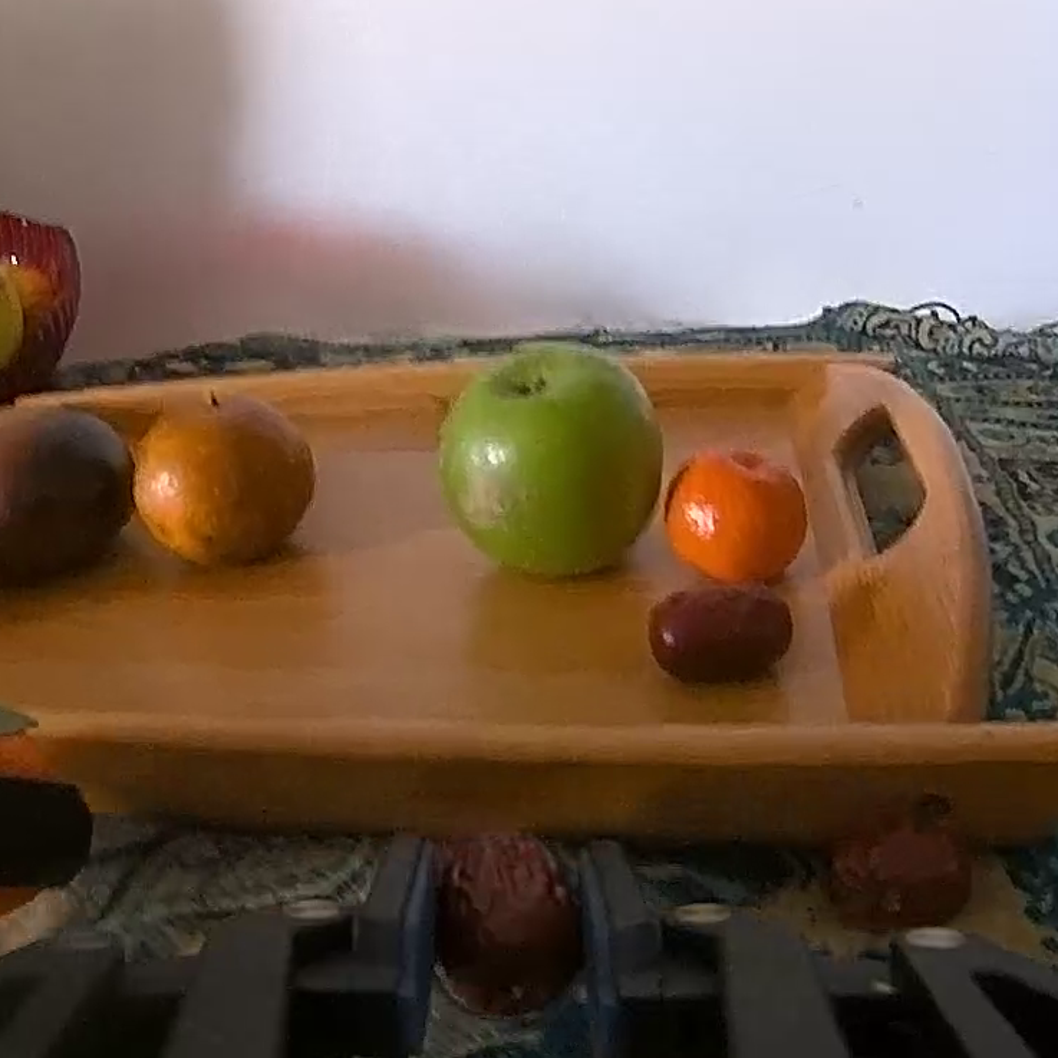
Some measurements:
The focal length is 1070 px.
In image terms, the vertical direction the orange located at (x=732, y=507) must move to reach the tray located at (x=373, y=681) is down.
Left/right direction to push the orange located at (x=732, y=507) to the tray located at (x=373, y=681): left.
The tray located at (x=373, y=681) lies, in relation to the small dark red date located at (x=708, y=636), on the left side of it in the image.
